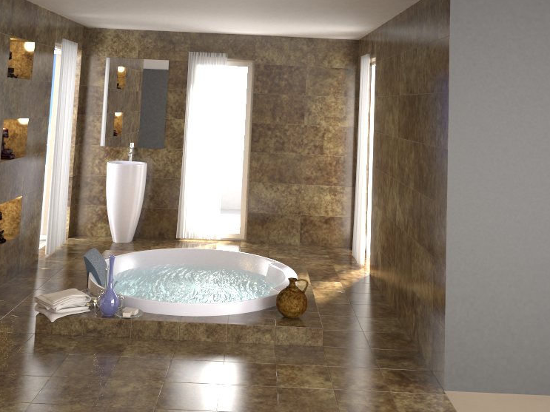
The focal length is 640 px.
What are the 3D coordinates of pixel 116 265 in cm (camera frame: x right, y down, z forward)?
(-143, 52, 609)

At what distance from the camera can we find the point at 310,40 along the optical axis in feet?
25.0

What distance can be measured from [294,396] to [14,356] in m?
1.79

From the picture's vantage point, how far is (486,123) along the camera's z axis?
4.02 metres

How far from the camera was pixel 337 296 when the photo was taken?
19.8 feet

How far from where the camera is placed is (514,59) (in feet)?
13.0

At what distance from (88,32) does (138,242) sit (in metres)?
2.57

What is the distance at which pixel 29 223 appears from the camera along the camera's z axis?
6.34 metres

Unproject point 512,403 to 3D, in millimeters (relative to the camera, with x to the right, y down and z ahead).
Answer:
(1374, 1099, 4142)

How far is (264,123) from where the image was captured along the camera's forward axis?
25.5 ft

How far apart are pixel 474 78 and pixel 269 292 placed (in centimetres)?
267

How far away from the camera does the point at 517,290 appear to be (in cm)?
417

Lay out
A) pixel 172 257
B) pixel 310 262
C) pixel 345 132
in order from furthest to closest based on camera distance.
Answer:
pixel 345 132 → pixel 310 262 → pixel 172 257

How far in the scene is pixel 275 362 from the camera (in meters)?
4.53

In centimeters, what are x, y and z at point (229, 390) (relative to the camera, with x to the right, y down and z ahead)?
(-26, 103, 409)

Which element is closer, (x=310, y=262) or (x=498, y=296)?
(x=498, y=296)

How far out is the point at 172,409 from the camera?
12.6ft

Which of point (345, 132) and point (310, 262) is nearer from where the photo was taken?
point (310, 262)

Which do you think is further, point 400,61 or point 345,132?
point 345,132

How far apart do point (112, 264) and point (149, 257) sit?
1.62 metres

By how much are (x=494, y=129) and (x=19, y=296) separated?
3978 millimetres

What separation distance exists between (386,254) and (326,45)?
9.51 feet

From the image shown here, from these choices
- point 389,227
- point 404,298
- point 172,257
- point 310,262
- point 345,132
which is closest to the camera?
point 404,298
